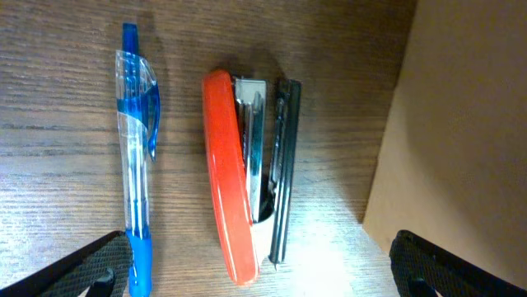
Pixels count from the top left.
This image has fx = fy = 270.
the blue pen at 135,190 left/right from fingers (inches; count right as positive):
-2.2
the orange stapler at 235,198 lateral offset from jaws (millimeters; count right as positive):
-12
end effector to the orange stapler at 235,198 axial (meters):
0.026
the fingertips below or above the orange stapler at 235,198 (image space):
below
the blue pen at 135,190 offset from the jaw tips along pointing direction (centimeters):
2.8
